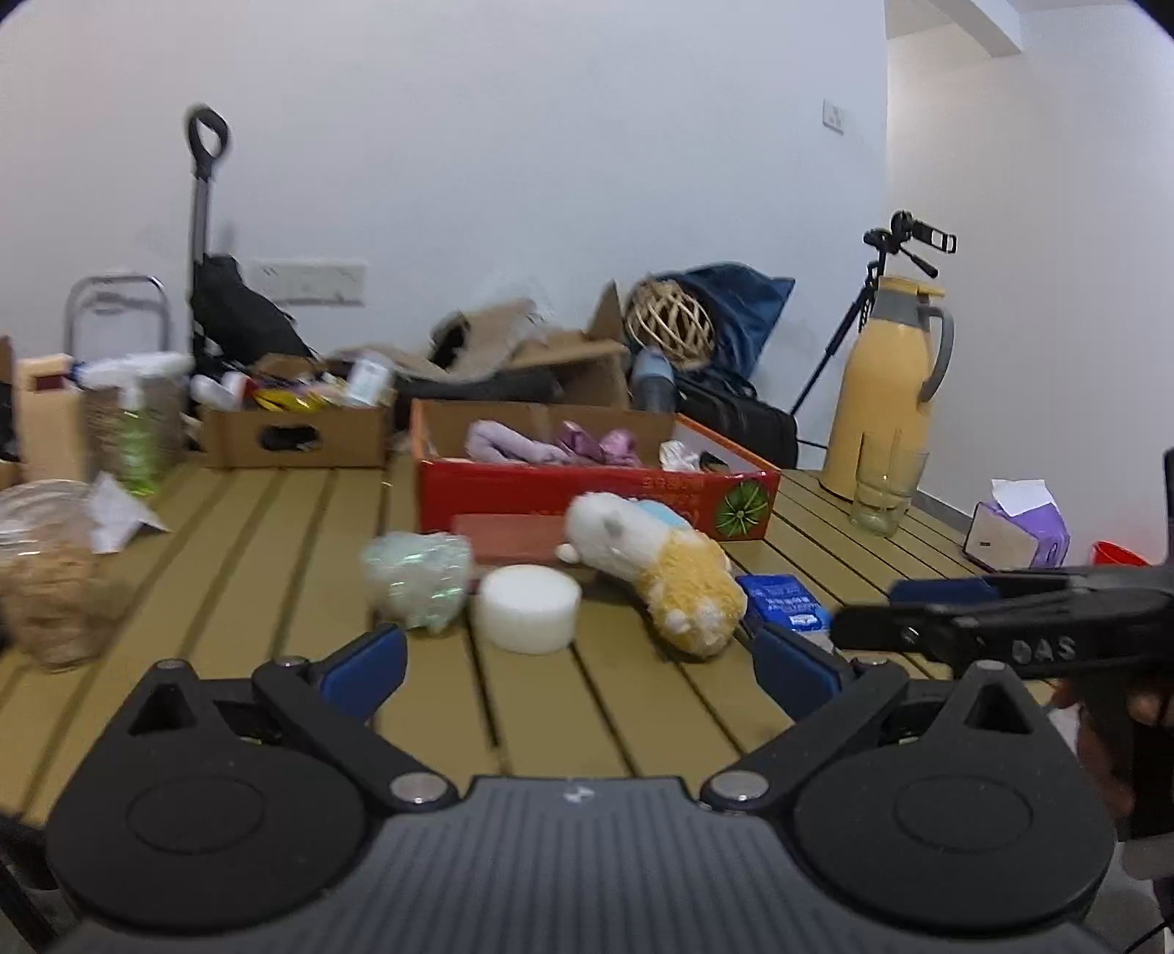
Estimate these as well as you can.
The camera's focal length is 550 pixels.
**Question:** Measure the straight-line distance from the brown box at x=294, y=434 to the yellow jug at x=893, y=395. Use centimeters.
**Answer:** 71.6 cm

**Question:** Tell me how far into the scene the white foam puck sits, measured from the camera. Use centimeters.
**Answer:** 30.3 cm

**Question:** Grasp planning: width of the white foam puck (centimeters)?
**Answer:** 6.2 cm

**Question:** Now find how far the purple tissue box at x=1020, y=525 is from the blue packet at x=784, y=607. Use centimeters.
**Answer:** 36.9 cm

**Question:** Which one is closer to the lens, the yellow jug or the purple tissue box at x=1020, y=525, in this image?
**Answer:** The purple tissue box

